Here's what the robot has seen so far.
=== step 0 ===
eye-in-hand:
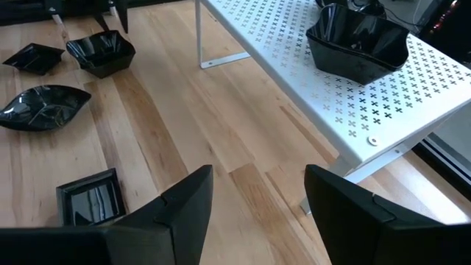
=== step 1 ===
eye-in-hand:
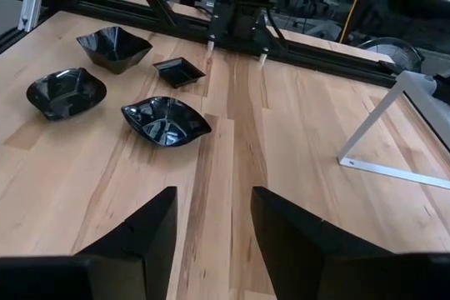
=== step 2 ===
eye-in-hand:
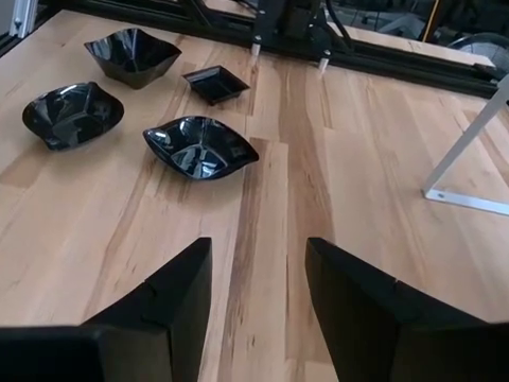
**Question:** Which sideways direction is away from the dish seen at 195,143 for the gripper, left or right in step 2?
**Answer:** Right

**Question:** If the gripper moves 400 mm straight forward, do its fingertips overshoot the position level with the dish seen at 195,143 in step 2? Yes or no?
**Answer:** Yes

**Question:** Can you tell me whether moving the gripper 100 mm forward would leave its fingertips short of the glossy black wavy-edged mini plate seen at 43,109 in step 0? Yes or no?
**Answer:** Yes

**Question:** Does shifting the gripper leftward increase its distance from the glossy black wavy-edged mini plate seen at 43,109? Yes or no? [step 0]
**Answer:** No

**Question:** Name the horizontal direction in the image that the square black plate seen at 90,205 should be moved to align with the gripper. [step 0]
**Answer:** Right

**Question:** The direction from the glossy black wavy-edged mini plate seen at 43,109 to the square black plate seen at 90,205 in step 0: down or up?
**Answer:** Down

